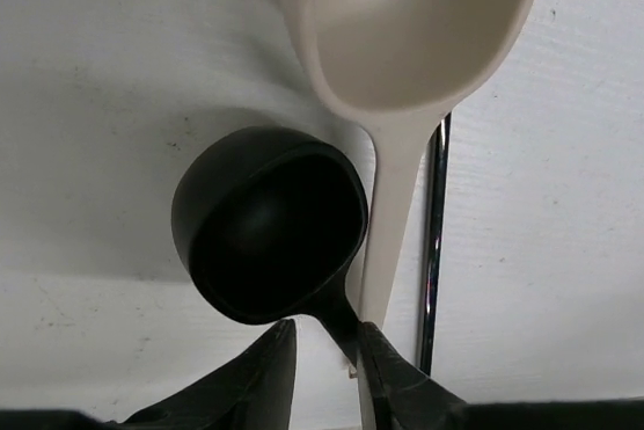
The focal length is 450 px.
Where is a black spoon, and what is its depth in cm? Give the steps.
Pixel: (271, 204)
Endpoints: (261, 324), (277, 128)
Span in the image = sqrt((277 - 261)^2 + (324 - 128)^2) = 197 px
True span: about 5.0 cm
Depth = focal length * true span / span in the image = 450 * 5.0 / 197 = 11.4 cm
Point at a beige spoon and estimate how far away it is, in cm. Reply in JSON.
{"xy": [389, 63], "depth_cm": 9.1}
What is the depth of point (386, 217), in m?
0.12
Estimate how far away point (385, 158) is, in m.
0.10
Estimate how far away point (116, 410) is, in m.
0.18
